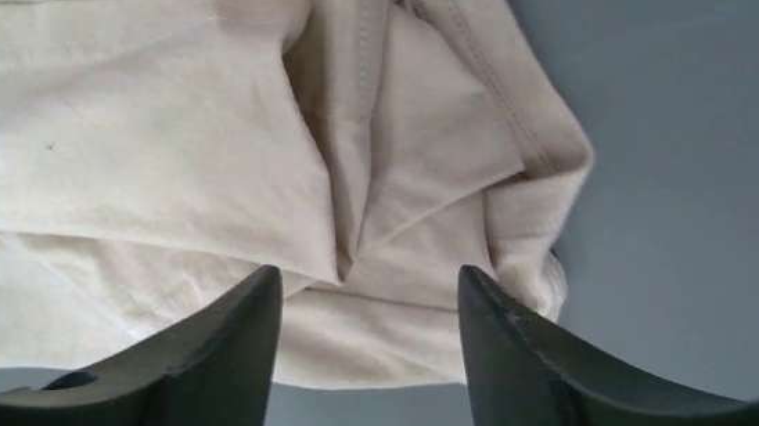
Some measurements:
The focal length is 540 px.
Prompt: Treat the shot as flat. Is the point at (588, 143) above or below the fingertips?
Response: above

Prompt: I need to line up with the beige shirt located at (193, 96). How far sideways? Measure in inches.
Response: left: 2.3 inches

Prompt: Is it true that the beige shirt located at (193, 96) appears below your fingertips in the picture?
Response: no

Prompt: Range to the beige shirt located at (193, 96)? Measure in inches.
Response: 7.0 inches

